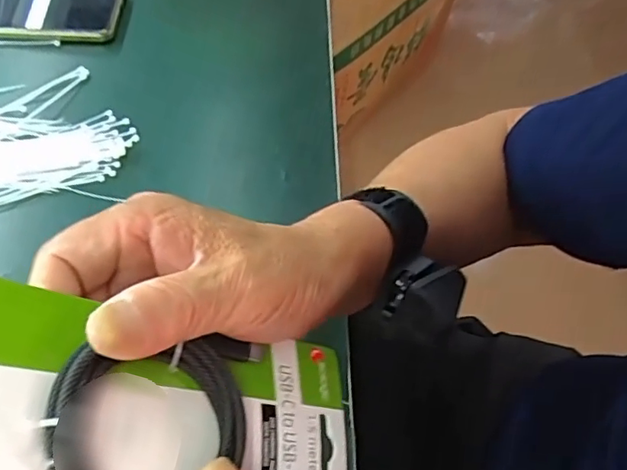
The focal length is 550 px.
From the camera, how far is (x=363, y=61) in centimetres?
126.9

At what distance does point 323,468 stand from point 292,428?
0.026 m

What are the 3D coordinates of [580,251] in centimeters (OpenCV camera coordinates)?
(17.3, 1.4, 38.8)

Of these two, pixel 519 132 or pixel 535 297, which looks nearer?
pixel 519 132

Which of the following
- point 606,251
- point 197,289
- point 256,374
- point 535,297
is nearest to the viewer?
point 197,289

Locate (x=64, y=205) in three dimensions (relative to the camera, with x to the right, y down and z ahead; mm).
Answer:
(-188, -21, 403)

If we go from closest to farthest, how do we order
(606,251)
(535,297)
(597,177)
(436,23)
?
(597,177) < (606,251) < (535,297) < (436,23)

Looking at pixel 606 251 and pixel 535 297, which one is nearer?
pixel 606 251

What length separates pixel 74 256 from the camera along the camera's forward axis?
7.73 inches

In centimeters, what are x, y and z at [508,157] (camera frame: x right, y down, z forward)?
(12.4, -4.7, 38.7)

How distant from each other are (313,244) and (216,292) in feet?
0.229

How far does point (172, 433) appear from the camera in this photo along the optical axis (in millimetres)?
193

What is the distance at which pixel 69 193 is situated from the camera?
0.404m

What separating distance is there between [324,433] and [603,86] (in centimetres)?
25.5

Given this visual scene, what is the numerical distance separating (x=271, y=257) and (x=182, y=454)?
83mm

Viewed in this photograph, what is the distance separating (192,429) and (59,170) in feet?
0.948

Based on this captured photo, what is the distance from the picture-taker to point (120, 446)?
0.176 m

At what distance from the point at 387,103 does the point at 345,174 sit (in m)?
0.212

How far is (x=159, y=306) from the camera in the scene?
180 mm

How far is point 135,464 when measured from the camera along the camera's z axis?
7.01 inches

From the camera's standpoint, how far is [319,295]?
242mm

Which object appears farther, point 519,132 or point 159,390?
point 519,132

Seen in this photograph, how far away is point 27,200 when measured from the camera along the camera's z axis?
398 mm
